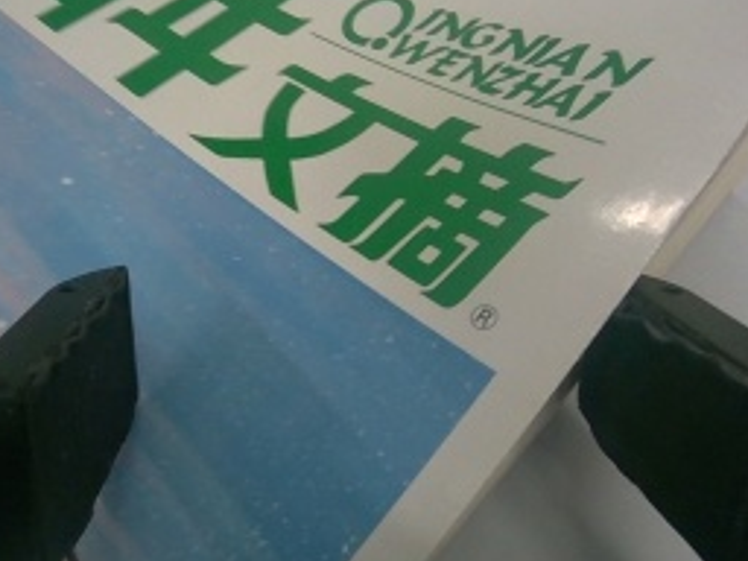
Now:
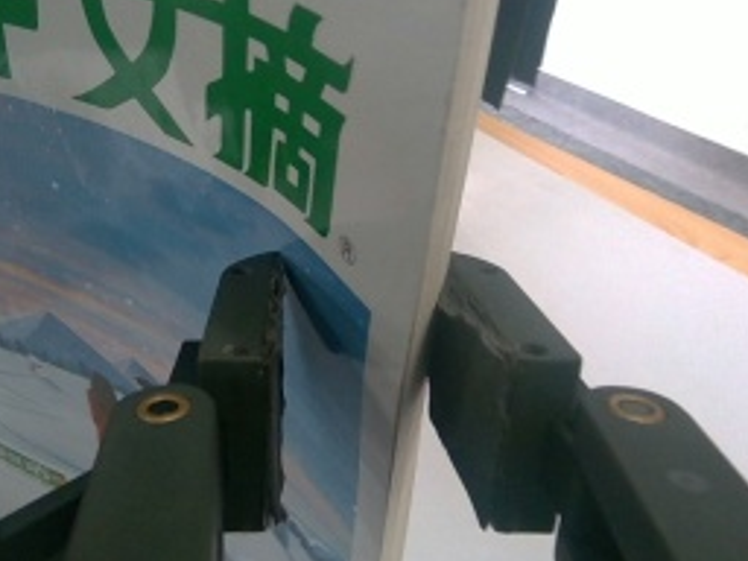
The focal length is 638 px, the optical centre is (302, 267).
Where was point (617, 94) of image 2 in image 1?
out of view
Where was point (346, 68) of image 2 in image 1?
moved
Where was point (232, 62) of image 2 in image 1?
moved
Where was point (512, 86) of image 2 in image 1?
out of view
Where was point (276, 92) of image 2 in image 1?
moved
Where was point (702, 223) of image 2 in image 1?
out of view
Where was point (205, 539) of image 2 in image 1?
on the gripper
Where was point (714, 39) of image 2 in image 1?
out of view
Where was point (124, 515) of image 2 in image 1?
on the gripper
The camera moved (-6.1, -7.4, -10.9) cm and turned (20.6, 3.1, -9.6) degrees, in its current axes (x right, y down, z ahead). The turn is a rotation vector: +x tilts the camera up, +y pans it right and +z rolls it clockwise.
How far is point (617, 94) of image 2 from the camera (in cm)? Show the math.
In image 1: out of view, so can't triangulate
Depth ≈ 177.3 cm
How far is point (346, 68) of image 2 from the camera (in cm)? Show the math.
In image 1: it moved, so can't triangulate
Depth ≈ 7.8 cm
